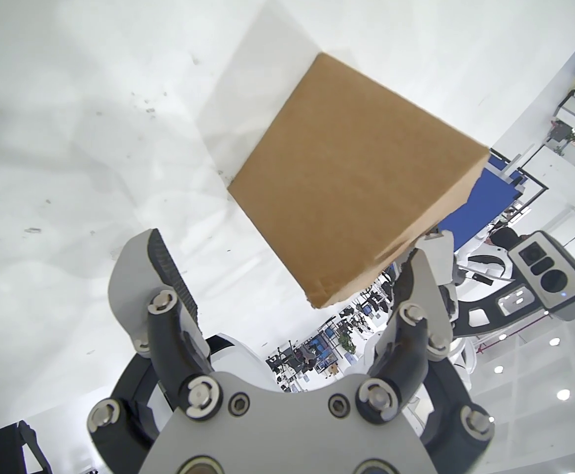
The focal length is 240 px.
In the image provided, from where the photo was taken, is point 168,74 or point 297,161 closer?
point 168,74

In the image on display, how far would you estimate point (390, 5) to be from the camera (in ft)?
0.344

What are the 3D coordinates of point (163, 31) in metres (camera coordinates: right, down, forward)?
(-0.037, -0.061, 0.067)

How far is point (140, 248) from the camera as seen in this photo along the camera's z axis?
9.6cm

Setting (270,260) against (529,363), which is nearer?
(270,260)

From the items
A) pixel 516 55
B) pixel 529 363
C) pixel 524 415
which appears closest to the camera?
pixel 516 55

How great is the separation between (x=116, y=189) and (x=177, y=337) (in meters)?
0.064

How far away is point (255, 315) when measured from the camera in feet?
1.144

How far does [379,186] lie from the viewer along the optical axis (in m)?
0.090

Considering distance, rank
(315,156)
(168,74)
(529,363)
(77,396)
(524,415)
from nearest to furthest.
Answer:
(168,74) → (315,156) → (77,396) → (524,415) → (529,363)

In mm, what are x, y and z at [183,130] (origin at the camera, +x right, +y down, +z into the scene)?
(-42, -42, 93)

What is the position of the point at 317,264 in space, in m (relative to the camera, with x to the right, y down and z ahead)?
(0.013, 0.012, 0.101)

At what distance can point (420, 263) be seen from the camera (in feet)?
0.353

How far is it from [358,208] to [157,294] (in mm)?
84

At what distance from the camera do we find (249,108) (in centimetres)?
10.3

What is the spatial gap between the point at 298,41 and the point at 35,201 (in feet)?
0.381

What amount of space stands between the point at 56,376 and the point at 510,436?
7376mm

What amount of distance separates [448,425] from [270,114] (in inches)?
5.23

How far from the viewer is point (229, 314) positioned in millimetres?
276

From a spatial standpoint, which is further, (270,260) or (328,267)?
(270,260)

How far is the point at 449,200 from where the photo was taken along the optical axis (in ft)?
0.286

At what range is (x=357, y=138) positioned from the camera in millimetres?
95

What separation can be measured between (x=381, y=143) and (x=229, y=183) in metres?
0.079
